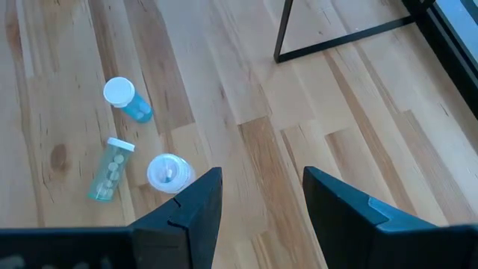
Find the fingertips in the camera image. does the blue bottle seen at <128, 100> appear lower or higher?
higher
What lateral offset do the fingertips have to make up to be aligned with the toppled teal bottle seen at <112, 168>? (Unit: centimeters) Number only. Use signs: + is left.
14.8
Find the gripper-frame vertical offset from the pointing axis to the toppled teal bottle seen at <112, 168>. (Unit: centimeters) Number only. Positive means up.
-6.5
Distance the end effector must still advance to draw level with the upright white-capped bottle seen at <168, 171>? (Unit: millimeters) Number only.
83
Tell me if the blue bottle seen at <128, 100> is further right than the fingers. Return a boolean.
false
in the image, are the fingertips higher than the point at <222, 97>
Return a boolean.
false
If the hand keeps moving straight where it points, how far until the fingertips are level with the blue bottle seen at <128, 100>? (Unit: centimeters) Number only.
12.2
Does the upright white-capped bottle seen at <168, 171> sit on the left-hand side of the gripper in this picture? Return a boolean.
true
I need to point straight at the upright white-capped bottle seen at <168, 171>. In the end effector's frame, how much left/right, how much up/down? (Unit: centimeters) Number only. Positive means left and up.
[7.4, -4.5]
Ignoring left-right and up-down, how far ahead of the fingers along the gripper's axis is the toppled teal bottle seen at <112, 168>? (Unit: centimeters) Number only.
12.6
